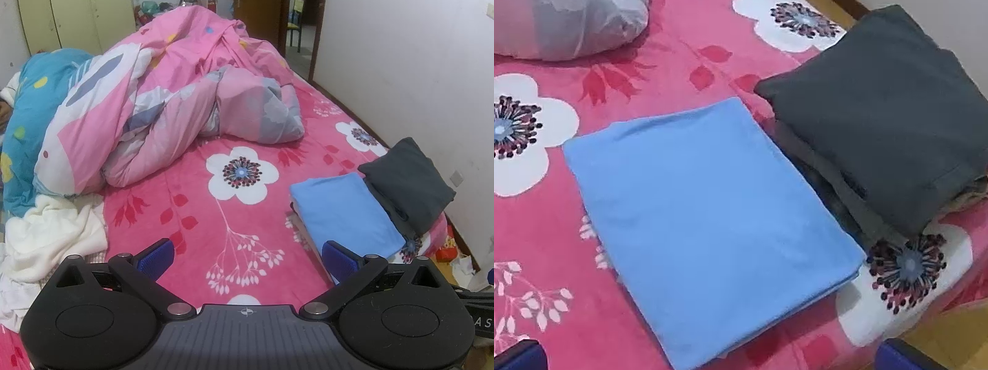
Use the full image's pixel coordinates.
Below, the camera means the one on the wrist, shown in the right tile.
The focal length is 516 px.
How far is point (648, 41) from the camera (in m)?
0.85
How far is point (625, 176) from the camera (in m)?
0.56
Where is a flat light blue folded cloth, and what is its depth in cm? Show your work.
Pixel: (711, 218)
Edge pixels: (613, 267), (792, 164)
Size in pixels = sqrt((792 - 613)^2 + (267 - 164)^2) = 207 px
True size: about 23.4 cm
Distance from the camera = focal length * true size / size in pixels = 516 * 23.4 / 207 = 58.3 cm
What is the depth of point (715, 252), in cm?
53.0
